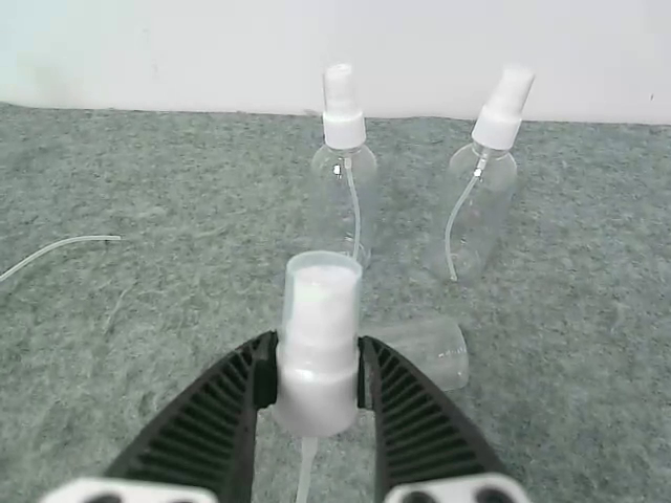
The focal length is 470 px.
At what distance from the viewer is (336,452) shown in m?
0.241

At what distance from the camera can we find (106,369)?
270 millimetres

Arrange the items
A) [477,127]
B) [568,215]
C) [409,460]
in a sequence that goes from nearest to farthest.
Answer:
[409,460] → [477,127] → [568,215]

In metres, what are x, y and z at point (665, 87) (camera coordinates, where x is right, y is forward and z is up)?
(0.272, 0.386, 0.132)

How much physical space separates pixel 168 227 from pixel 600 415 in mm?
287

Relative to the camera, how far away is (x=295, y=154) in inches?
14.96

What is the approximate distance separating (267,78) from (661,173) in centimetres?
31.8

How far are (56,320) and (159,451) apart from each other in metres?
0.245

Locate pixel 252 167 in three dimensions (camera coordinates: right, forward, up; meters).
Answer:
(-0.062, 0.370, 0.064)

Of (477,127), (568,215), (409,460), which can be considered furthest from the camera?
(568,215)

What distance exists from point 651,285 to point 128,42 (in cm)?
42.4

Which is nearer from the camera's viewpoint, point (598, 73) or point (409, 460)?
point (409, 460)

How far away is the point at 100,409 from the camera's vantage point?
257 millimetres

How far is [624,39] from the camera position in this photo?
14.20 inches

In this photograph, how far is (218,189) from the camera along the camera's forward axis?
0.356 meters

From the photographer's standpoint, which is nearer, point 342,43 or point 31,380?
point 31,380

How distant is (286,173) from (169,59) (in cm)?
14.8

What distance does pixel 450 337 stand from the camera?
10.37 inches

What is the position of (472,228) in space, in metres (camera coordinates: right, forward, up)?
(0.077, 0.260, 0.011)

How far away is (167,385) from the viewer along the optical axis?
263mm

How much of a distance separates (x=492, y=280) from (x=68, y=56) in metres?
0.387

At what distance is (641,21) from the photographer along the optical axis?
349mm
